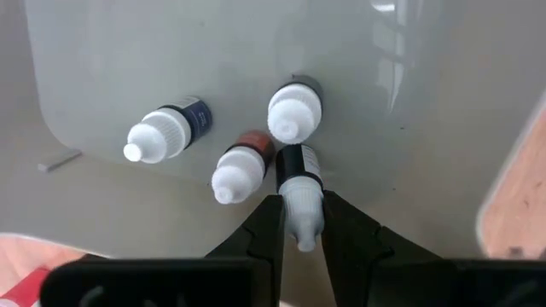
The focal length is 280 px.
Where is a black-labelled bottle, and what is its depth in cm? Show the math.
Position in the image: (300, 187)
Edge pixels: (283, 199), (322, 195)
Size in pixels = sqrt((322 - 283)**2 + (199 - 195)**2) = 39 px
Physical size ~ 1.4 cm
Depth = focal length * physical size / size in pixels = 280 * 1.4 / 39 = 10.1 cm
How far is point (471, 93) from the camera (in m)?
0.11
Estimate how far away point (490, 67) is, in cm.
10.4
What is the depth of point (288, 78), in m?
0.11
